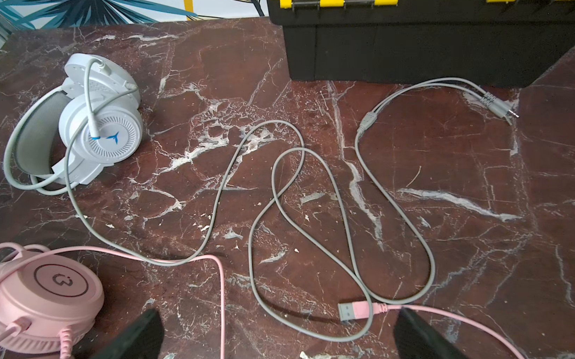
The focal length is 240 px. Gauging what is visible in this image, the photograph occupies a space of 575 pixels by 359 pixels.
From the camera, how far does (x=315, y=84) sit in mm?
384

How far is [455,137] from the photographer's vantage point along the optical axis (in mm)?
325

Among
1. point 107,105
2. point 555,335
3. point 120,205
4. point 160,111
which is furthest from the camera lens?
point 160,111

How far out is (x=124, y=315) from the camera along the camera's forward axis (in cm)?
27.6

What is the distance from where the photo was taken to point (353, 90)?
372 mm

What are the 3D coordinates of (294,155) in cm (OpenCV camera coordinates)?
(0.9, -3.1, 33.8)

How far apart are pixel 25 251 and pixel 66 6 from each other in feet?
1.81

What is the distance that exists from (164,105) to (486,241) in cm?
48.8

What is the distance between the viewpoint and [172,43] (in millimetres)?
463

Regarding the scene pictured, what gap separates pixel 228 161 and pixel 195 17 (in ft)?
1.19

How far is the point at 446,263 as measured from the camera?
267mm

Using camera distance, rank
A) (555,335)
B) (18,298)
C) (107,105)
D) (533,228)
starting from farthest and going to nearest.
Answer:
(107,105)
(533,228)
(555,335)
(18,298)

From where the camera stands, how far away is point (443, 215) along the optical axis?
287mm

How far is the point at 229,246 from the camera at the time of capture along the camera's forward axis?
0.30m

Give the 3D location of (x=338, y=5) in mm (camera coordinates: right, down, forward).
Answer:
(52, -169, 252)

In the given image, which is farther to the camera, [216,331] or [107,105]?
[107,105]

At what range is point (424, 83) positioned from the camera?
0.34m

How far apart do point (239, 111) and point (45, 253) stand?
288mm

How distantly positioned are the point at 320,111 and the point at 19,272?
387mm

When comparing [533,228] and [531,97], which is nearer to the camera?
[533,228]

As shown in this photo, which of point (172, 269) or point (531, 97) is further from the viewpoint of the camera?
point (531, 97)

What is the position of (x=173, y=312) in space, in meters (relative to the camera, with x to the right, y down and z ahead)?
(-0.136, 0.148, 0.273)

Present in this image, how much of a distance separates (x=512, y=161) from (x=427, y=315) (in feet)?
0.68
